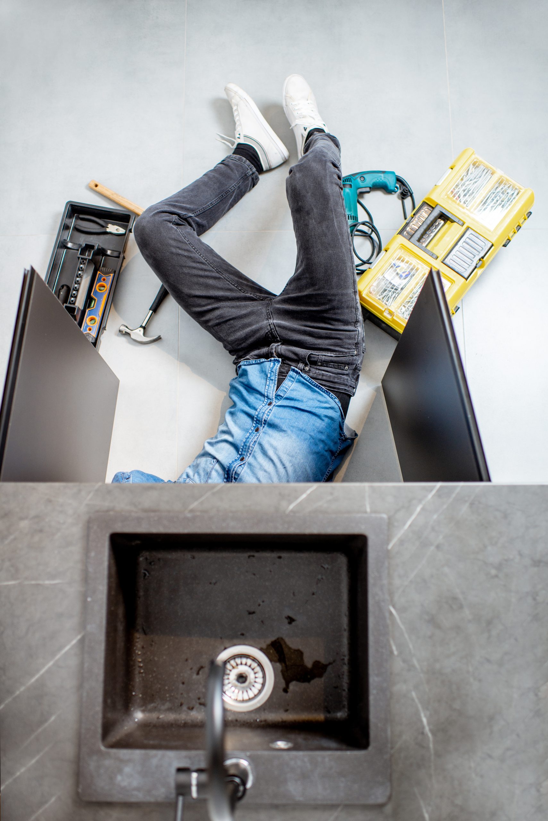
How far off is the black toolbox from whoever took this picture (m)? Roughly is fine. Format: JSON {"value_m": 1.6}
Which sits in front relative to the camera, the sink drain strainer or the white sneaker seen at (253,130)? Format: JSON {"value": "sink drain strainer"}
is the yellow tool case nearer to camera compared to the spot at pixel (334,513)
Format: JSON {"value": false}
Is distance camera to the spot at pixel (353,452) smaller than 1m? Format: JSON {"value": false}
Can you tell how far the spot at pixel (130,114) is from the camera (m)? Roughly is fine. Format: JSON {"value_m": 1.7}
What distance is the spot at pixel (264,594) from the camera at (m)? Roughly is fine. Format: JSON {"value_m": 1.1}
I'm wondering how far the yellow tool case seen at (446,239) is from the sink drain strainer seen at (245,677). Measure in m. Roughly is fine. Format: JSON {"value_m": 1.1}
